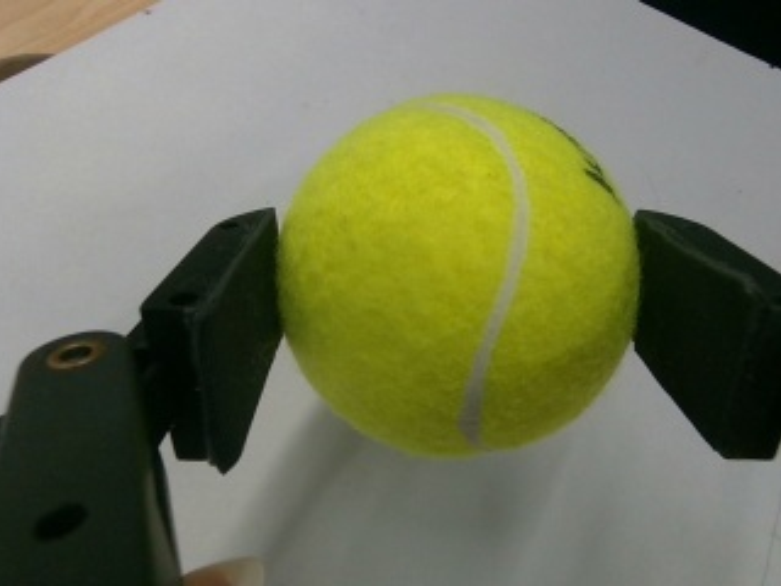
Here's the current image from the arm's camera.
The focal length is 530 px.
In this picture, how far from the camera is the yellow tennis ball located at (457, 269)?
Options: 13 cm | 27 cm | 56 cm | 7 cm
7 cm
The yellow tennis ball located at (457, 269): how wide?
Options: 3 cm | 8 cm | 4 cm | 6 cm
6 cm
